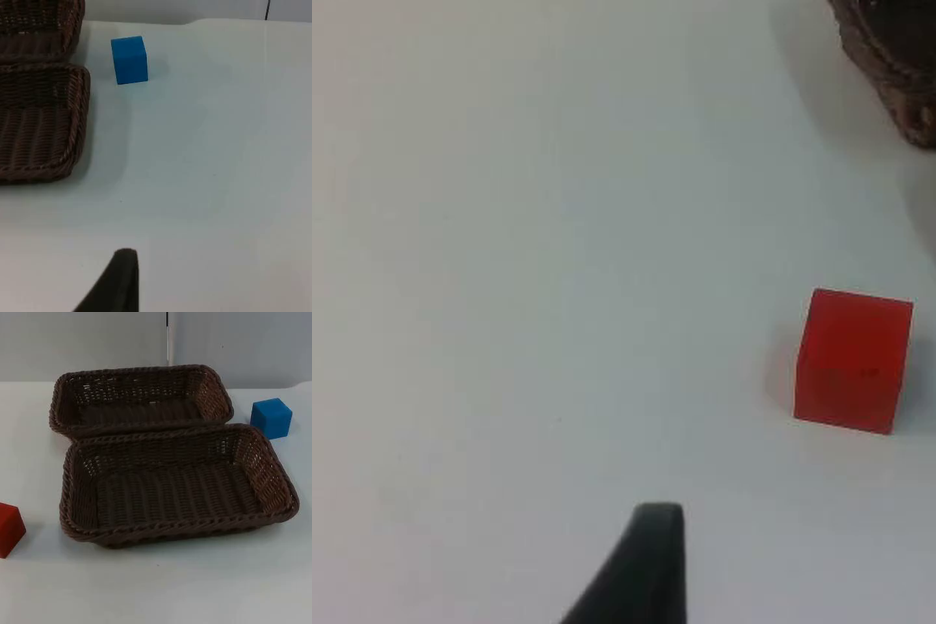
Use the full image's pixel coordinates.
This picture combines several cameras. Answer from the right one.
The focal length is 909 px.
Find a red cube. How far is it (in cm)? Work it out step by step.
Pixel: (853, 358)
Opposite edges: (841, 427), (863, 294)
Size in pixels = √((863 - 841)² + (427 - 294)²) = 135 px
Physical size ≈ 6.7 cm
Distance = focal length · physical size / size in pixels = 909 · 6.7 / 135 = 45.1 cm
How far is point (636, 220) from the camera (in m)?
0.558
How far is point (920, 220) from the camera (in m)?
0.548
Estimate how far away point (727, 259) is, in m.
0.534
